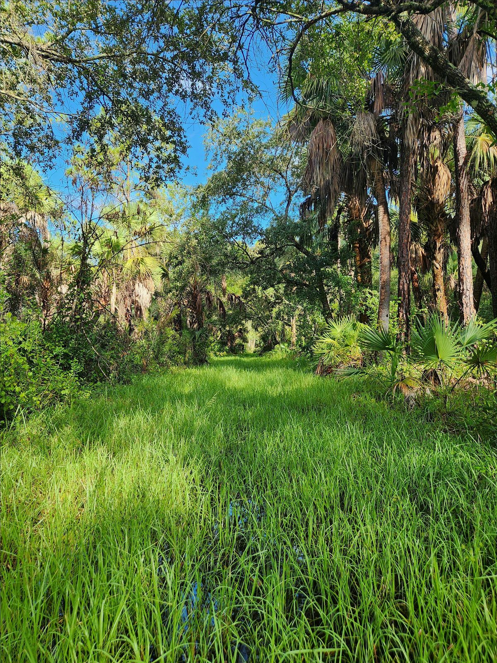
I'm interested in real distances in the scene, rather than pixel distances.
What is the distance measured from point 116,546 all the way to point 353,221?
10901mm

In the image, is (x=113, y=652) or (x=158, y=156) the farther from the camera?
(x=158, y=156)

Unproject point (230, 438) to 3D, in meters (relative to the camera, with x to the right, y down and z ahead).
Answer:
(-0.24, 1.44, 3.83)

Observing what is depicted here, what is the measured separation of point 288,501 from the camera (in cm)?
235

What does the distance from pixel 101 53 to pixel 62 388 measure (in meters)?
5.51

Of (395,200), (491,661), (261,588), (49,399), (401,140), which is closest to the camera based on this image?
(491,661)

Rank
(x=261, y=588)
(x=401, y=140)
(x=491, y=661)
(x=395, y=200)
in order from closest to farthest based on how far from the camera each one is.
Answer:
(x=491, y=661), (x=261, y=588), (x=401, y=140), (x=395, y=200)

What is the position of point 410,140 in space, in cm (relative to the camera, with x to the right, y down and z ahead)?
(391, -461, 686)

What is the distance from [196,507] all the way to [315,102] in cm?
1079

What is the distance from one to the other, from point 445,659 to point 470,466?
186 centimetres

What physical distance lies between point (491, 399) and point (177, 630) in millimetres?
4083

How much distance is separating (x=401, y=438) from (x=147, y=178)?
6184 mm

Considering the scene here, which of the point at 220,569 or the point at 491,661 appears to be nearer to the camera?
the point at 491,661

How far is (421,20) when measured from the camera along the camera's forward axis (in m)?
5.79

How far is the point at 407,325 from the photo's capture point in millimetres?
7160

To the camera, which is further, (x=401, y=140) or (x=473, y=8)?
(x=401, y=140)

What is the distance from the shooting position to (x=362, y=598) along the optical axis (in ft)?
4.68

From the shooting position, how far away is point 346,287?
10156mm

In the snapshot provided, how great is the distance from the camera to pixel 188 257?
896cm

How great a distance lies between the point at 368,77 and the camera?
19.6 ft

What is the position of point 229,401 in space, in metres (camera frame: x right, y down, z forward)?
(-0.38, 1.43, 5.80)

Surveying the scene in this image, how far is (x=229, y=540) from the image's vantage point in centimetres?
199

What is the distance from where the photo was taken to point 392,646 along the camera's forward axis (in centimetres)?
133
